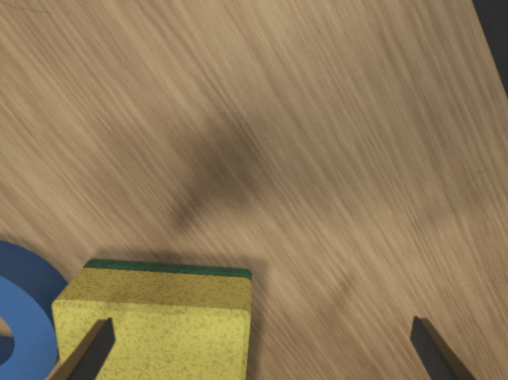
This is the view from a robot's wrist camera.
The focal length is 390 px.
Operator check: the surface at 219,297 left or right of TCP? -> left
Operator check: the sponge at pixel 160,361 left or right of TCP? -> left
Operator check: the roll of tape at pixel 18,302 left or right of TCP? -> left
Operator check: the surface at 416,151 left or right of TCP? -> right
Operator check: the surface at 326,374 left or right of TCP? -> right
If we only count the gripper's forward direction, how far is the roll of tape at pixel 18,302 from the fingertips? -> approximately 31 mm
